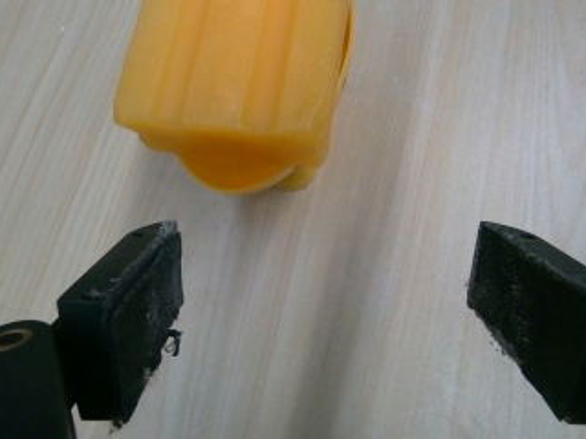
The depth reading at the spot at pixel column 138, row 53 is 131 mm.
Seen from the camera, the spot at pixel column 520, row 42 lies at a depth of 207 mm.
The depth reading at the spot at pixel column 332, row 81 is 123 mm.
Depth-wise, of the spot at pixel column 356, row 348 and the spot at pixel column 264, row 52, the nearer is the spot at pixel column 264, row 52.
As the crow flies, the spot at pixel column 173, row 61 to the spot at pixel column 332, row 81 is 53 mm.
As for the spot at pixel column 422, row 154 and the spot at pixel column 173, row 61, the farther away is the spot at pixel column 422, row 154.
